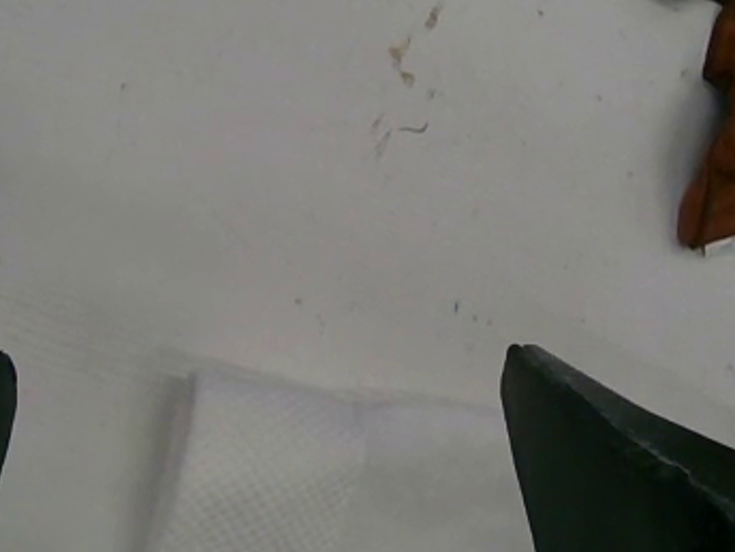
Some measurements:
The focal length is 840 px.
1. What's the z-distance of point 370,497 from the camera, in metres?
0.361 m
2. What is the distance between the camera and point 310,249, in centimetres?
37.9 cm
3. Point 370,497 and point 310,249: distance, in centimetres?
11.1 cm
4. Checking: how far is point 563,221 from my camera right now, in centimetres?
43.4 cm
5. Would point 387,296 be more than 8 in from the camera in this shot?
yes
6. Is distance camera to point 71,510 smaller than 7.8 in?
no
